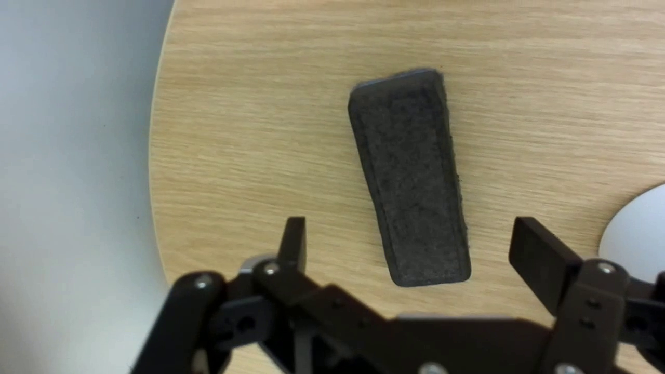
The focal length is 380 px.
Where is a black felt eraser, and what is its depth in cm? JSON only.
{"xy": [398, 109], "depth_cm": 20.1}
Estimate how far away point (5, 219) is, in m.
0.34
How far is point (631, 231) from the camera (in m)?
0.21
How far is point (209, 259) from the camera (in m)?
0.30
